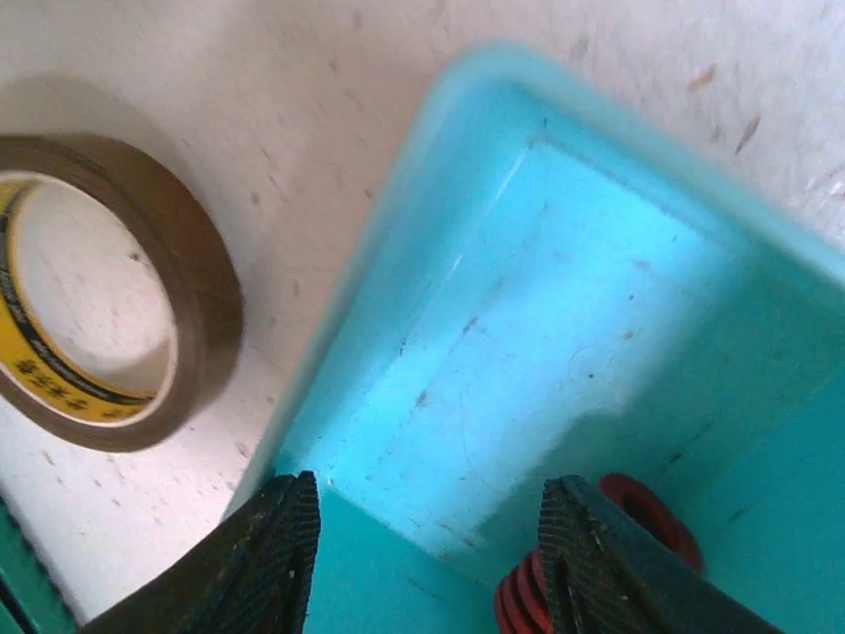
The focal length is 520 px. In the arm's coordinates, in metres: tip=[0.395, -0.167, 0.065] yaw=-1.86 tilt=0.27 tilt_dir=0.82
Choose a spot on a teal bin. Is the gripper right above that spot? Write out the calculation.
Teal bin: at (564, 300)
Going straight down, the gripper lands at: (481, 382)
Offset right in the picture: about 0.021 m
Offset up in the picture: about 0.025 m
Picture right, in the arm's axes = (cos(yaw), sin(yaw)) = (cos(-1.86), sin(-1.86)) = (-0.285, -0.958)
Picture up, in the arm's axes = (-sin(yaw), cos(yaw)) = (0.958, -0.285)
Move = offset right * picture right + offset up * picture up = 0.021 * (-0.285, -0.958) + 0.025 * (0.958, -0.285) = (0.018, -0.027) m
New position = tip + move = (0.395, -0.167) + (0.018, -0.027) = (0.413, -0.194) m
Length of the move = sqrt(0.018^2 + (-0.027)^2) = 0.032 m
Lined up (within 0.02 m)? 0.032 >= 0.02, so no
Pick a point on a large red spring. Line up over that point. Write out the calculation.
Large red spring: at (520, 606)
Going straight down, the gripper lands at: (481, 382)
Offset right in the picture: about 0.014 m
Offset up in the picture: about -0.062 m
Picture right, in the arm's axes = (cos(yaw), sin(yaw)) = (cos(-1.86), sin(-1.86)) = (-0.285, -0.958)
Picture up, in the arm's axes = (-sin(yaw), cos(yaw)) = (0.958, -0.285)
Move = offset right * picture right + offset up * picture up = 0.014 * (-0.285, -0.958) + (-0.062) * (0.958, -0.285) = (-0.063, 0.004) m
New position = tip + move = (0.395, -0.167) + (-0.063, 0.004) = (0.332, -0.163) m
Length of the move = sqrt((-0.063)^2 + 0.004^2) = 0.063 m
Lined up before moving (within 0.02 m)? 0.063 >= 0.02, so no
